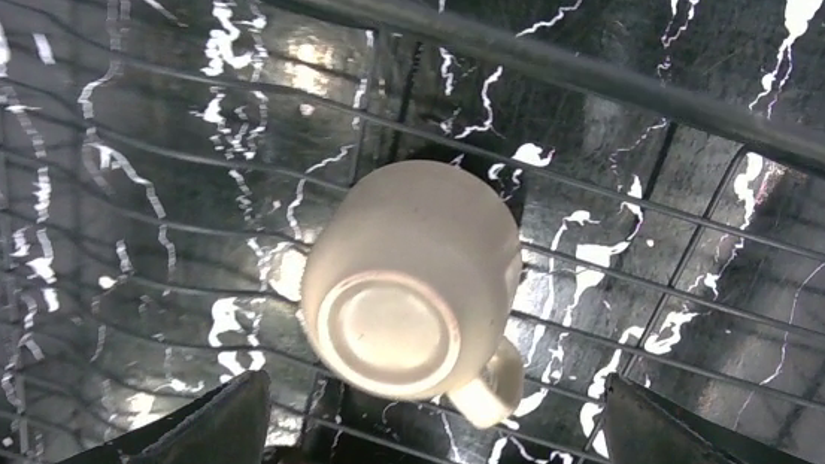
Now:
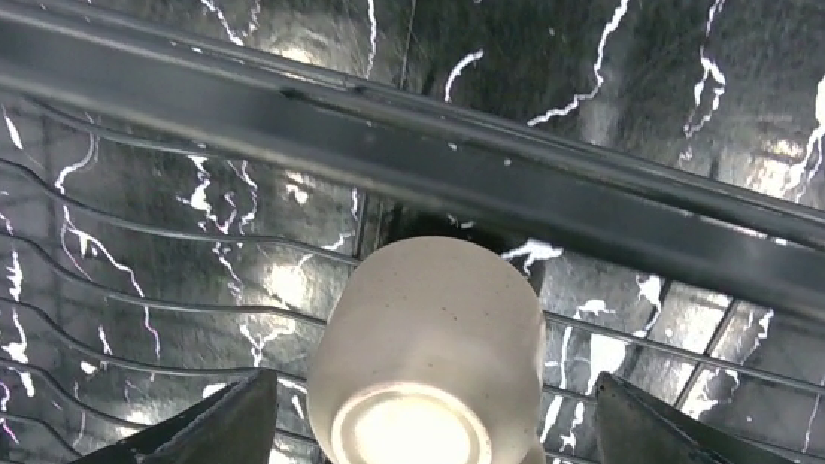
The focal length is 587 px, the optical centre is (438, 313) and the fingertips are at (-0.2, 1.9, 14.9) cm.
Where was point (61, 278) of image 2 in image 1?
[83, 194]
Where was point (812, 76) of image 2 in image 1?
out of view
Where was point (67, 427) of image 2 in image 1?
[86, 342]
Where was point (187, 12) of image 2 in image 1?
out of view
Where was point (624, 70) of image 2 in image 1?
out of view
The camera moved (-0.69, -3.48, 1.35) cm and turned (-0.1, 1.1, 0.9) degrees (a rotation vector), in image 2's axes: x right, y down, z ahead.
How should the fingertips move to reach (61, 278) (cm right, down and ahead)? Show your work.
Match in image 1: (83, 194)
Lens distortion: small
Without the rotation = (83, 194) rotated by (0.1, -1.1, -0.9) degrees = (65, 197)
Disparity in y = 197 - 278 = -81 px
Pixels from centre = 197 - 313 = -116 px
Depth = (focal length * move down - pixels from centre * move ahead) / disparity = (587 * (-3.48) - (-116) * 1.35) / (-81) = (-2042.76 - (-156.6)) / (-81) = -1886.16 / (-81) = 23.3 cm
Right of the camera ≈ -15.2 cm
Down from the camera ≈ -1.4 cm
From the fingertips = (right, down, depth) - fingertips = (-15.2, -1.4, 23.3) - (-0.2, 1.9, 14.9) = (-15.0, -3.3, 8.4) cm
Is that point where the fingertips would close? no
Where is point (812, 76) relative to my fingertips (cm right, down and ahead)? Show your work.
Match in image 1: out of view, so can't triangulate
Estimated depth ≈ 16.6 cm
Right of the camera ≈ 10.7 cm
Down from the camera ≈ -6.8 cm
From the fingertips = (right, down, depth) - fingertips = (10.7, -6.8, 16.6) - (-0.2, 1.9, 14.9) = (10.9, -8.7, 1.7) cm
Is that point where the fingertips would close? no
